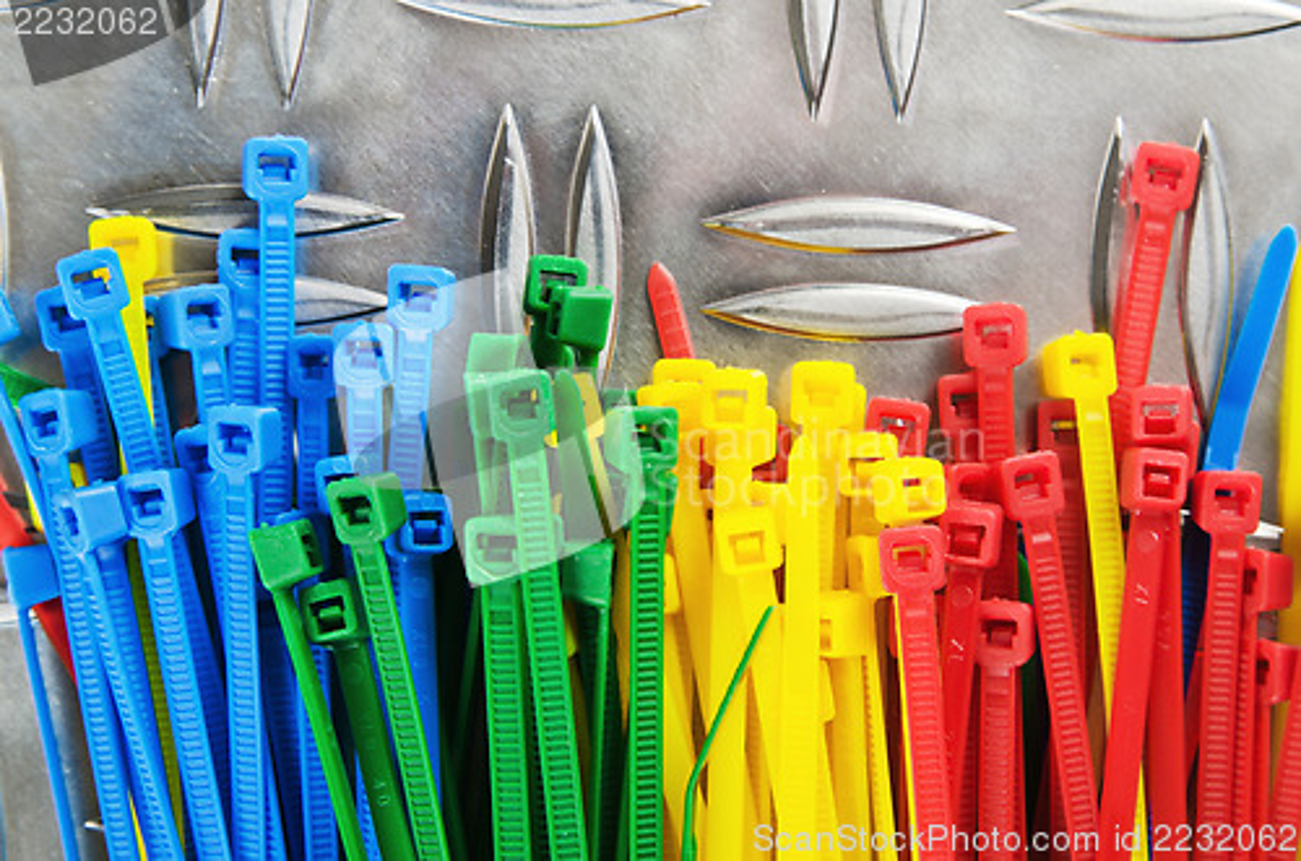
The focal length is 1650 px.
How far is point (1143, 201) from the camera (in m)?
0.114
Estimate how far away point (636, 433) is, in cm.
10.0
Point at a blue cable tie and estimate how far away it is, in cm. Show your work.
Location: (277, 292)
Edges: (277, 139), (277, 513)
Size in the image = 513 - 139 = 374 px
True size ≈ 2.4 cm
Distance = focal length * true size / size in the image = 1650 * 2.4 / 374 = 10.6 cm
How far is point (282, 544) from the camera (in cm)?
9.8
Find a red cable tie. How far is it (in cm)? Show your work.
Location: (1221, 635)
Edges: (1213, 857), (1229, 472)
Size in the image = sqrt((1229 - 1213)^2 + (857 - 472)^2) = 385 px
True size ≈ 2.6 cm
Distance = focal length * true size / size in the image = 1650 * 2.6 / 385 = 11.1 cm
